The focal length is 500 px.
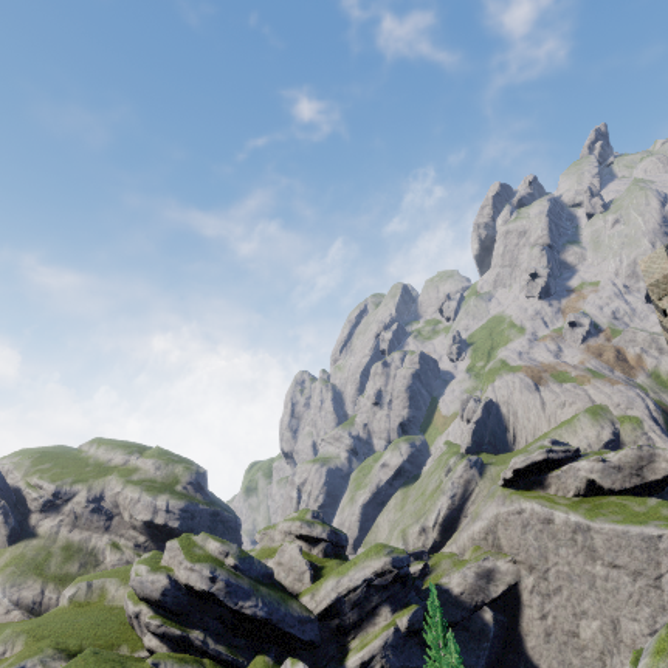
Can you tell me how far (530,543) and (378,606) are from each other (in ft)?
60.7

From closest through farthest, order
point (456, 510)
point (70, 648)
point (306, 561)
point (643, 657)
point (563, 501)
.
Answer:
point (643, 657) → point (70, 648) → point (306, 561) → point (563, 501) → point (456, 510)

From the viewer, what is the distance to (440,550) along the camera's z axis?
67.8m

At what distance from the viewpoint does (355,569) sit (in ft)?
172

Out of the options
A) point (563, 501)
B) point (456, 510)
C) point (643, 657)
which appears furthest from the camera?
point (456, 510)

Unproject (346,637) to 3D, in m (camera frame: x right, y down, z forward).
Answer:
(0.81, 29.60, 51.09)

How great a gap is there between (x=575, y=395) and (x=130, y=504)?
231ft

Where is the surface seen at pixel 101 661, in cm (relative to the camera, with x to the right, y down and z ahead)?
(-1988, 2746, 4227)

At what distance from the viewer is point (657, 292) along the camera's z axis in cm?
2119

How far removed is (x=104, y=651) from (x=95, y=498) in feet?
101

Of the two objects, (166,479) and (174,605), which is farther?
(166,479)

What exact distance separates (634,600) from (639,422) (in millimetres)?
32420

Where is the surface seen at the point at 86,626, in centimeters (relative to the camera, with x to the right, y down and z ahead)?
(-2503, 2908, 4961)

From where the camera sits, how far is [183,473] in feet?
253

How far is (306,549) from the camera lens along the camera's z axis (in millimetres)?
60939

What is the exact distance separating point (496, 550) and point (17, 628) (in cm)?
5156

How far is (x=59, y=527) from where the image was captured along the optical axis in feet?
225

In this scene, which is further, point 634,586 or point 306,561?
point 306,561

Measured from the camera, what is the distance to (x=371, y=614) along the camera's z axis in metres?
51.6

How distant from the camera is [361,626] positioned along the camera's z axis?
168 ft

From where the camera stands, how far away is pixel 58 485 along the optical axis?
71223 millimetres

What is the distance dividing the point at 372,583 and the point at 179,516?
3047 centimetres
